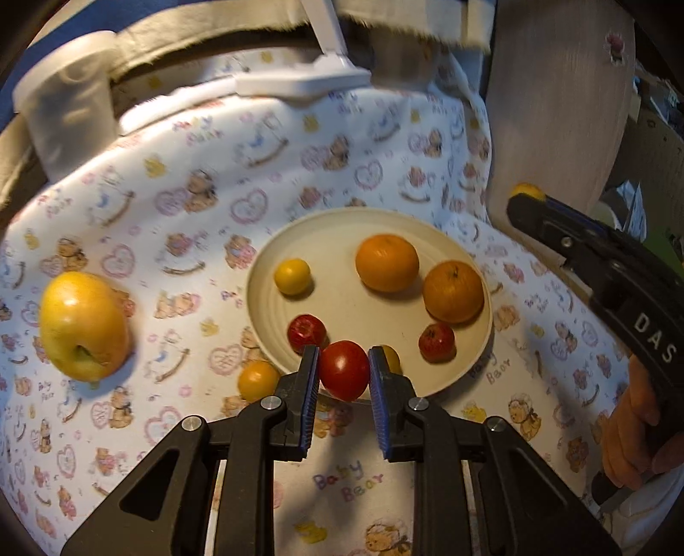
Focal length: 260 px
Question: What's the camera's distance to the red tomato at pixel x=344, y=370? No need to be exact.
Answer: Around 4 inches.

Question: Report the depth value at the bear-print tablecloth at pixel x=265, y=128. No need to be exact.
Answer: Around 7 inches.

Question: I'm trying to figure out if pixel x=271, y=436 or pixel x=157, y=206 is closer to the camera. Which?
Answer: Pixel x=271, y=436.

